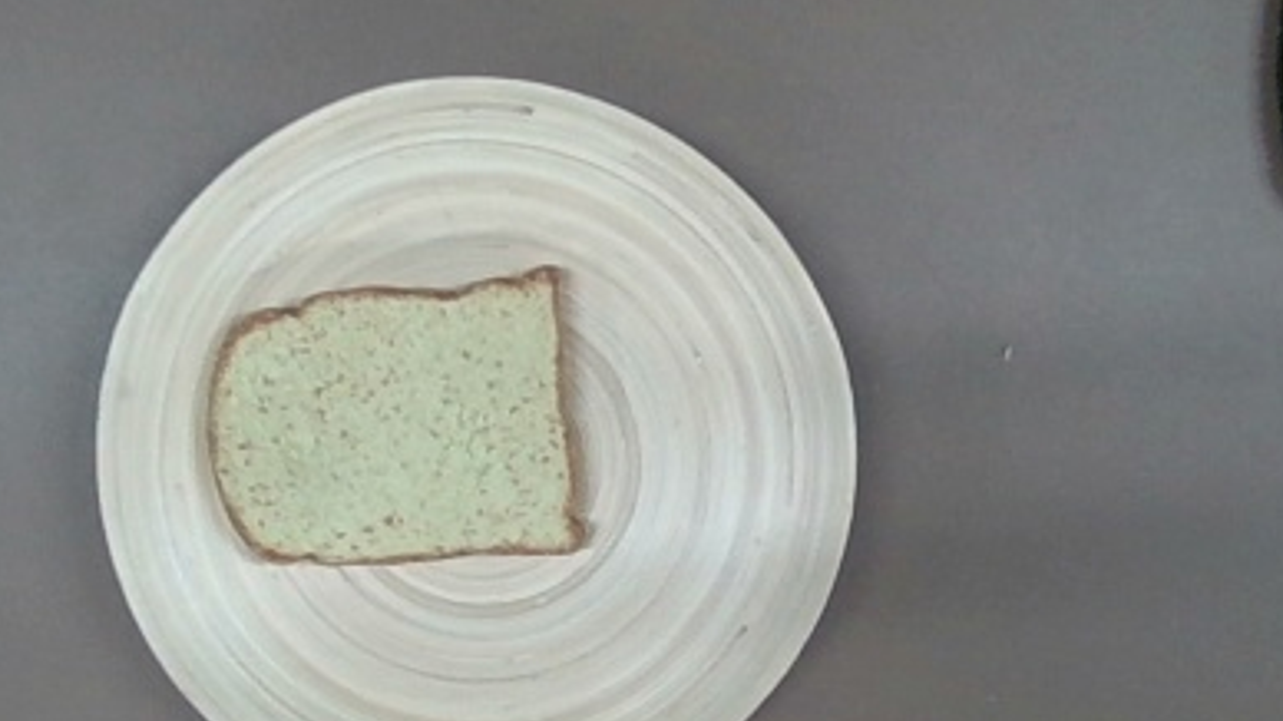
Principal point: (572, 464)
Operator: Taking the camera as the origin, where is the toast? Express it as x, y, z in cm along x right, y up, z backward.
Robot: (-6.8, 1.7, -51.2)
